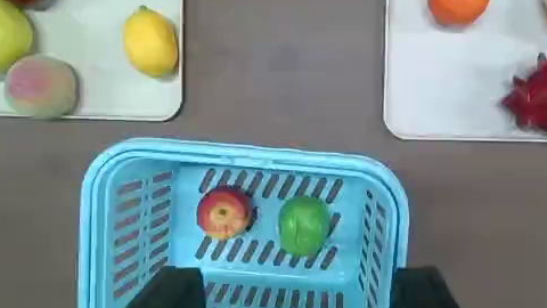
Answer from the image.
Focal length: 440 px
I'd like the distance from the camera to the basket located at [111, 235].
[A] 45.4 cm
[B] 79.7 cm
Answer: A
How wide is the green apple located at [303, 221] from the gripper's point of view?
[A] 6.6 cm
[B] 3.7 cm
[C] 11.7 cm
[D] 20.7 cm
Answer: A
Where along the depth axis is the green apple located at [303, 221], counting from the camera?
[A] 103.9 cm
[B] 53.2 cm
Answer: B
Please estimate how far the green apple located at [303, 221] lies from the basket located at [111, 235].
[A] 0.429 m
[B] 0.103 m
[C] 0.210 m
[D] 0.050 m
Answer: C
